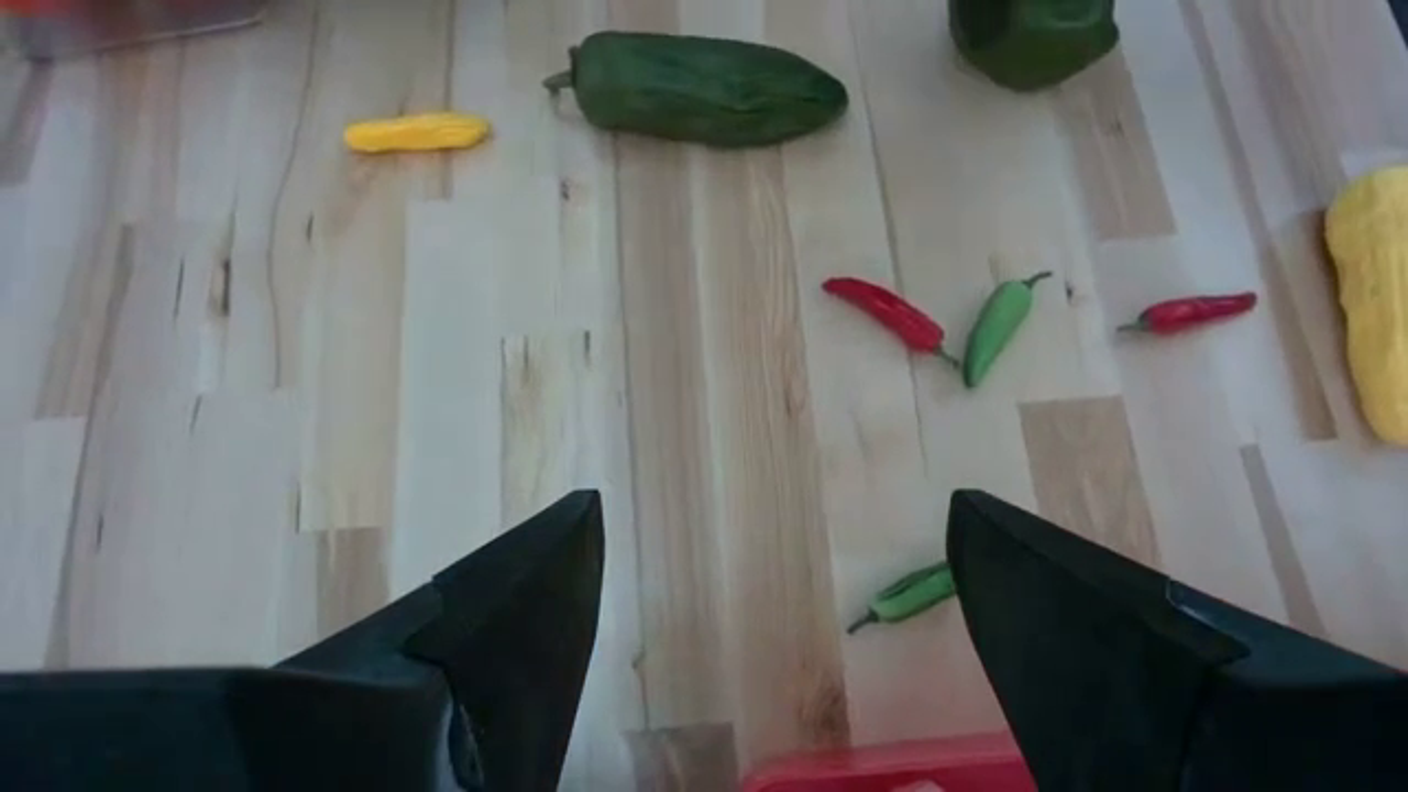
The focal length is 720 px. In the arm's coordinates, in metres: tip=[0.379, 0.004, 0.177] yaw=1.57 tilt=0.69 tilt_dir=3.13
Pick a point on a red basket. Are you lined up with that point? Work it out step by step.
Red basket: at (960, 757)
Going straight down, the gripper lands at: (738, 606)
Error right in the image ≈ 0.069 m
Error up in the image ≈ -0.050 m
Image right, in the arm's axes = (cos(yaw), sin(yaw)) = (cos(1.57), sin(1.57)) = (0.001, 1.000)
Image up, in the arm's axes = (-sin(yaw), cos(yaw)) = (-1.000, 0.001)
Move = error right · image right + error up · image up = 0.069 · (0.001, 1.000) + (-0.050) · (-1.000, 0.001) = (0.050, 0.069) m
New position = tip + move = (0.379, 0.004) + (0.050, 0.069) = (0.429, 0.073) m
Length of the move = √(0.050² + 0.069²) = 0.085 m
Lined up (within 0.02 m)? 0.085 ≥ 0.02, so no
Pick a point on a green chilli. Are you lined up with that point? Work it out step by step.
Green chilli: at (1008, 304)
Going straight down, the gripper lands at: (738, 606)
Error right in the image ≈ 0.116 m
Error up in the image ≈ 0.121 m
Image right, in the arm's axes = (cos(yaw), sin(yaw)) = (cos(1.57), sin(1.57)) = (0.001, 1.000)
Image up, in the arm's axes = (-sin(yaw), cos(yaw)) = (-1.000, 0.001)
Move = error right · image right + error up · image up = 0.116 · (0.001, 1.000) + 0.121 · (-1.000, 0.001) = (-0.121, 0.116) m
New position = tip + move = (0.379, 0.004) + (-0.121, 0.116) = (0.258, 0.120) m
Length of the move = √((-0.121)² + 0.116²) = 0.168 m
Lined up (within 0.02 m)? 0.168 ≥ 0.02, so no
